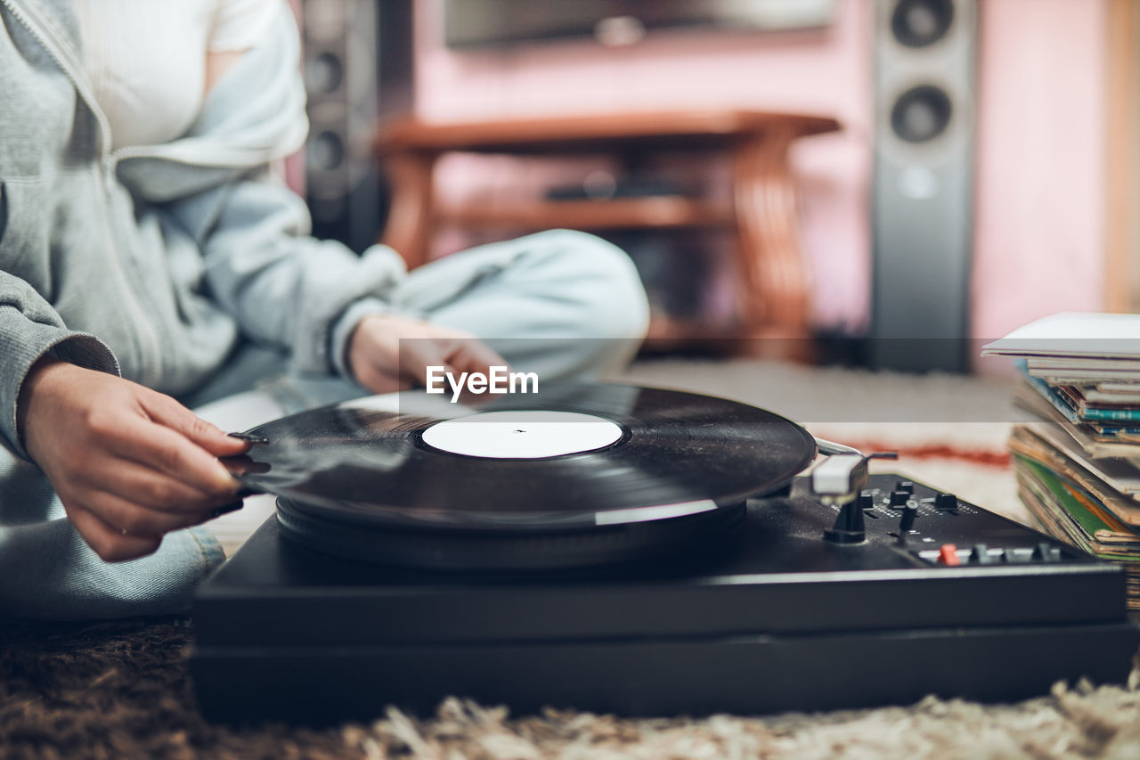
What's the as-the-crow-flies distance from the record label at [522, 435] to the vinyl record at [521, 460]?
1.8 inches.
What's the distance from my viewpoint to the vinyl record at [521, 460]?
22.2 inches.
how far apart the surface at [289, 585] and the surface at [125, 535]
4.2 inches.
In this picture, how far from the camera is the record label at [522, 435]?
24.0 inches.
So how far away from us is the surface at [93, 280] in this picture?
30.9 inches.
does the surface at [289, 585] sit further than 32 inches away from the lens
No.
